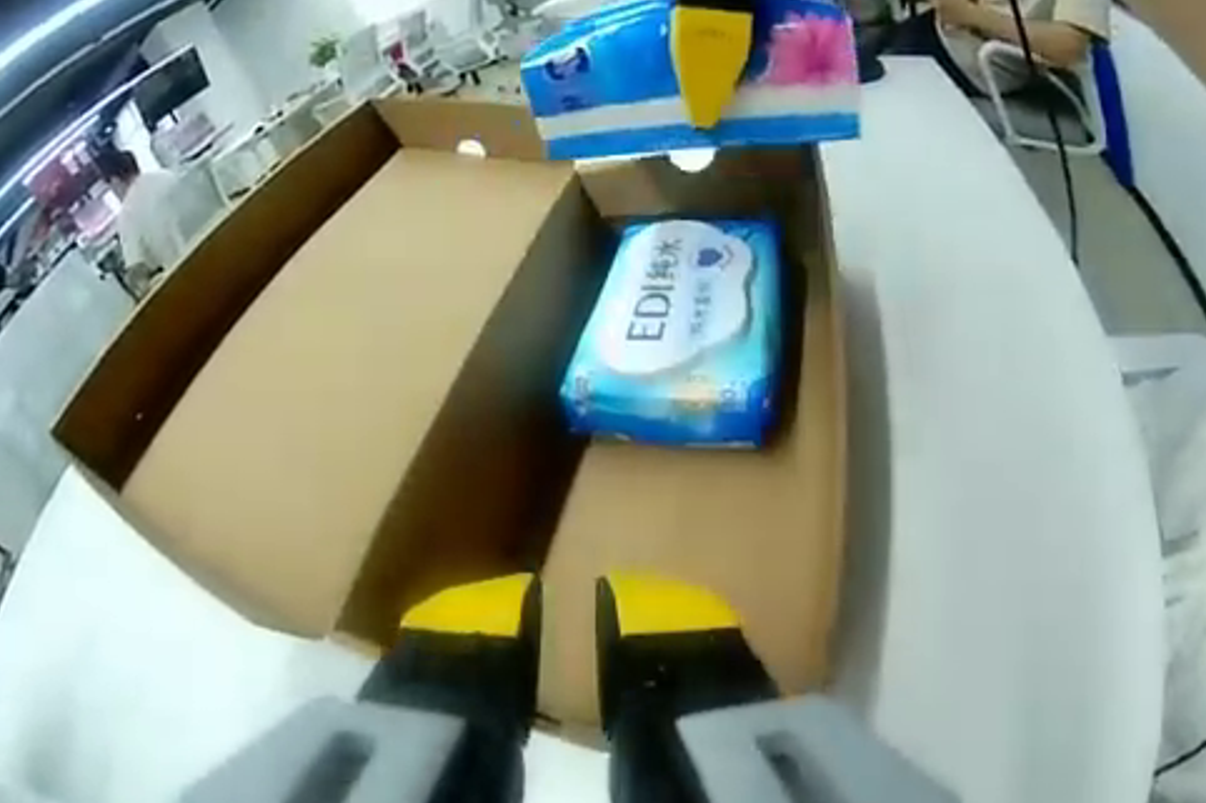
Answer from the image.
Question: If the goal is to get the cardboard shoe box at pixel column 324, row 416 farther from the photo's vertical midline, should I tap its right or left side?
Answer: right

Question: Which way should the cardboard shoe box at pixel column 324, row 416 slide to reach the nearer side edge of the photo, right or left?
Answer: left

